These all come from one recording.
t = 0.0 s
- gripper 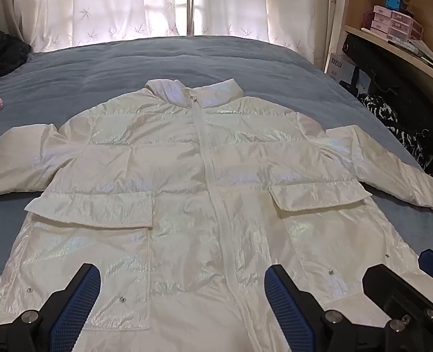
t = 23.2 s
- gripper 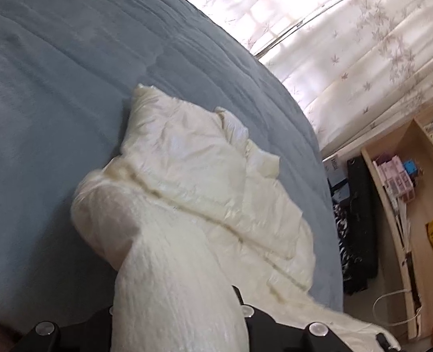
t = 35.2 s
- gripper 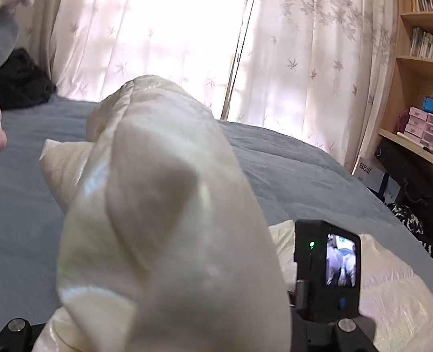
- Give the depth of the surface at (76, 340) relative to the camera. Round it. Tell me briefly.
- The depth of the surface at (76, 340) is 0.05 metres.
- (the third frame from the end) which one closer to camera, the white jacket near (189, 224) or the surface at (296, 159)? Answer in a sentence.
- Of the two, the white jacket near (189, 224) and the surface at (296, 159), the one nearest the camera is the white jacket near (189, 224).
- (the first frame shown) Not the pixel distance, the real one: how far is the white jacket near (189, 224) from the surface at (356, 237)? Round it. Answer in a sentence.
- The direct distance between the white jacket near (189, 224) and the surface at (356, 237) works out to 0.28 metres.
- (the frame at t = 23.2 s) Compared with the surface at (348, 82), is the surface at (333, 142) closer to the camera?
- No
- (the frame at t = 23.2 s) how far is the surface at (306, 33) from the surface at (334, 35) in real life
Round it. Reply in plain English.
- Straight-line distance, the surface at (334, 35) to the surface at (306, 33): 0.22 metres.
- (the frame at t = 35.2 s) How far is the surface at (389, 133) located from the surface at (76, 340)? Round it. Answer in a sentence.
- Taking depth into account, the surface at (389, 133) and the surface at (76, 340) are 1.73 metres apart.
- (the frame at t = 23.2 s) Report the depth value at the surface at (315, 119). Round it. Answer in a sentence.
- The estimated depth of the surface at (315, 119) from the camera is 1.85 metres.
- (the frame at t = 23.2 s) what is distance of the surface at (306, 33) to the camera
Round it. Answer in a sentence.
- From where the picture was taken, the surface at (306, 33) is about 1.55 metres away.
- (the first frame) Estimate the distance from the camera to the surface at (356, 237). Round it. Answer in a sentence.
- Relative to the camera, the surface at (356, 237) sits at a depth of 0.37 metres.
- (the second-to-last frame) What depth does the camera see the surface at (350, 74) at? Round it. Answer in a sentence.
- The photo places the surface at (350, 74) at a depth of 1.59 metres.
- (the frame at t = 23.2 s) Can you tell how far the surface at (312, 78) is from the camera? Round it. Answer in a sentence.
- The surface at (312, 78) has a depth from the camera of 1.71 metres.
